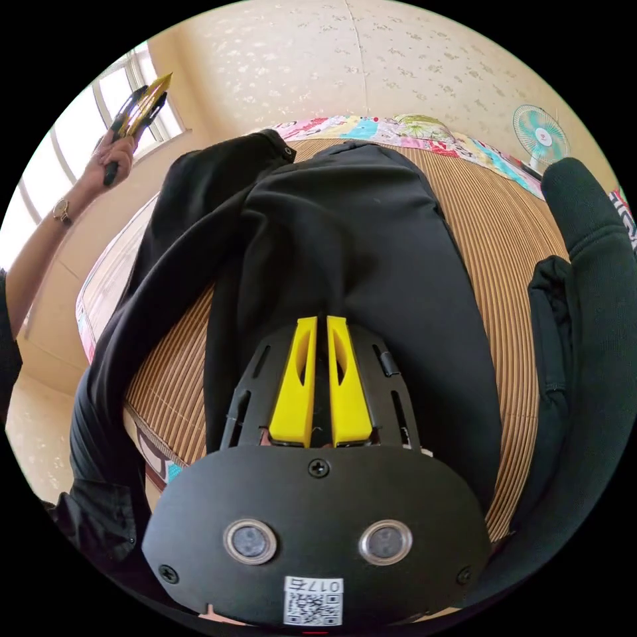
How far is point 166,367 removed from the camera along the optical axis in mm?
158

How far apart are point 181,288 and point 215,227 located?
78 millimetres

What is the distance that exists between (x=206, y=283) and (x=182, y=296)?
0.033 metres

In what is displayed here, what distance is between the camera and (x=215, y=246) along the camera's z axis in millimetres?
178

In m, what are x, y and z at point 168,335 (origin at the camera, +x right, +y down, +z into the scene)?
(-0.173, 0.012, 0.175)

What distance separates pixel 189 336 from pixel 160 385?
0.064m

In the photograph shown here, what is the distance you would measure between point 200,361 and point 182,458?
0.097 meters

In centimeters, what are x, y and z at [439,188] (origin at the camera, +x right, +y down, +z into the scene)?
(22.3, -24.9, 24.1)

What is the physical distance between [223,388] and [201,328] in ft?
0.242

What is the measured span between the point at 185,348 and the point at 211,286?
0.249 ft

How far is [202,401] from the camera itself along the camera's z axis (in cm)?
14.0

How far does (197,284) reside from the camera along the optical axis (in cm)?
18.5

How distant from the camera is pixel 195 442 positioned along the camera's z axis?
124 mm

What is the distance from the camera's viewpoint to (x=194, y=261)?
0.168 m

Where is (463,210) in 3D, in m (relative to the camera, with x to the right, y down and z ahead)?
(0.236, -0.186, 0.211)

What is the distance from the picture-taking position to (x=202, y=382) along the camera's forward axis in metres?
0.148

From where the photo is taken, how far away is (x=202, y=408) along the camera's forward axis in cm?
13.8

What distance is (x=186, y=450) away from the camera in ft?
0.395
